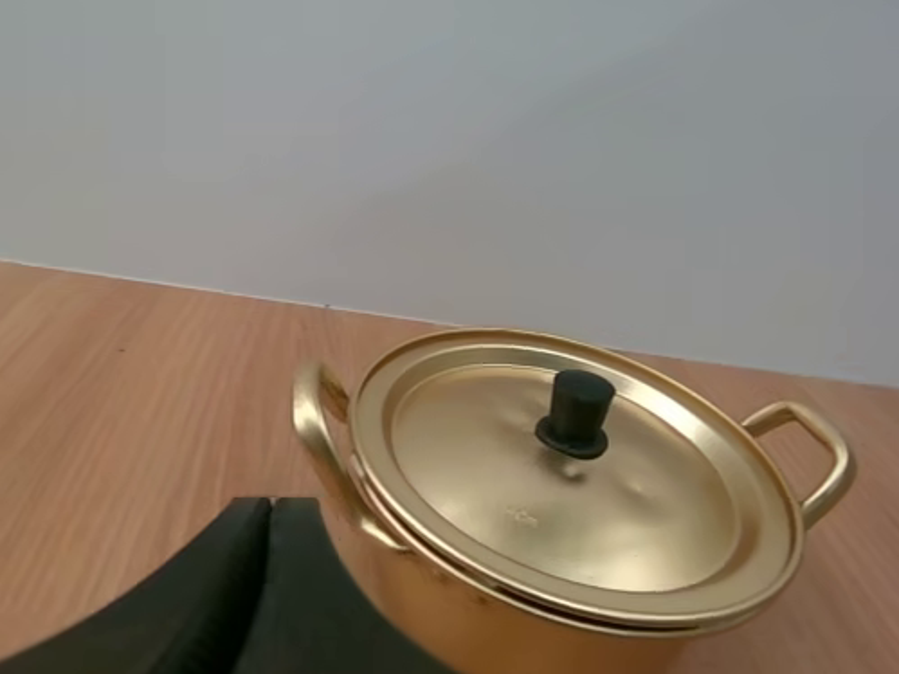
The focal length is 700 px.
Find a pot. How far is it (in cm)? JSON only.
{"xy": [557, 516], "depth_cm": 23.5}
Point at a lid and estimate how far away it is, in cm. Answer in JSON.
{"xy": [588, 489], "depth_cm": 24.5}
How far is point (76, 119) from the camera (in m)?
0.438
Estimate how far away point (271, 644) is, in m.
0.068
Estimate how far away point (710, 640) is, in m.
0.290
